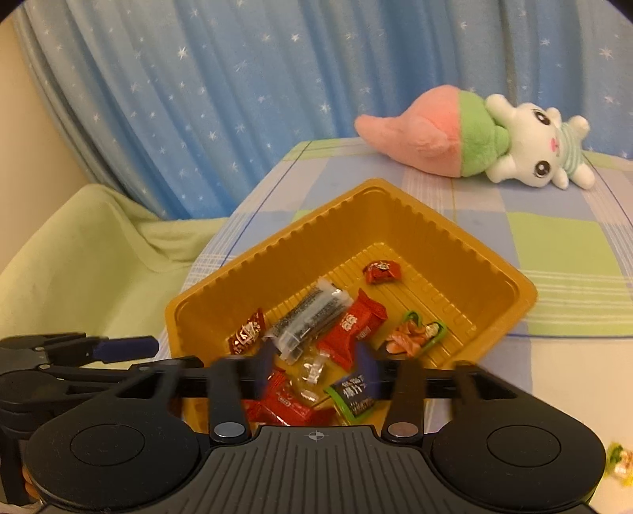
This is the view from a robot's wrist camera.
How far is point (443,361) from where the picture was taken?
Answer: 22.4 cm
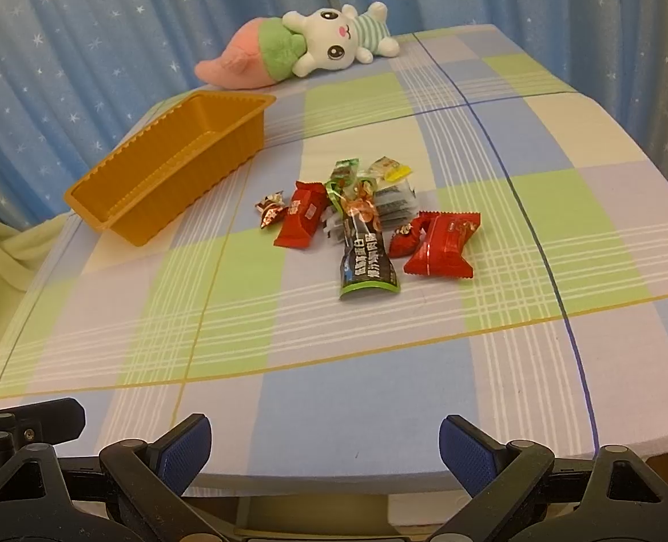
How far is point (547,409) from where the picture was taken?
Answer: 22.6 cm
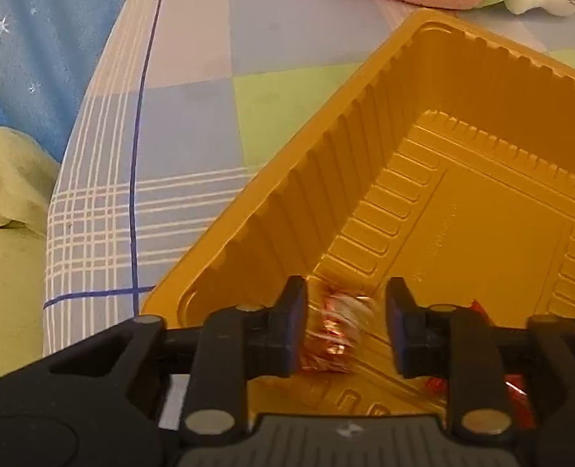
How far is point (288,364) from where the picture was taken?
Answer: 10.2 cm
